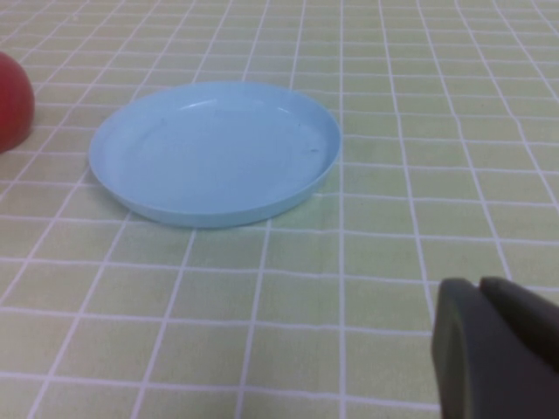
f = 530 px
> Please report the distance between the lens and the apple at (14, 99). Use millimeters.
425 mm
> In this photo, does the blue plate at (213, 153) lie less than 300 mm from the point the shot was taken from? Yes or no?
No
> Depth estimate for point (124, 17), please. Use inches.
26.8 in
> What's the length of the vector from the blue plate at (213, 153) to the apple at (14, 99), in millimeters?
162 mm
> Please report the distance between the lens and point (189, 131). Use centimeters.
45.6 cm
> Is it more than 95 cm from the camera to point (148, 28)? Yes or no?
No
